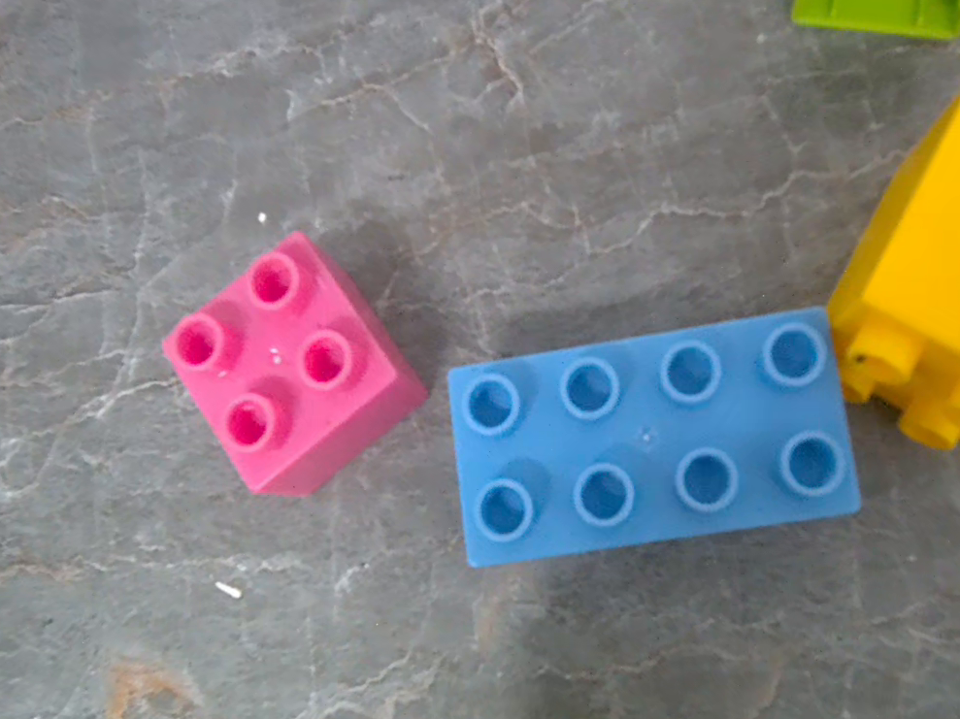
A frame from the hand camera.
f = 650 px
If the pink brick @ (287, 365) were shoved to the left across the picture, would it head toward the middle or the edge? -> the edge
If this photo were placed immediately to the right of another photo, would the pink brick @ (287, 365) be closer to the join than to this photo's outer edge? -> yes
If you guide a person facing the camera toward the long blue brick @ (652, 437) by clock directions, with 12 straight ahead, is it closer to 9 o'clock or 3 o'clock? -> 9 o'clock
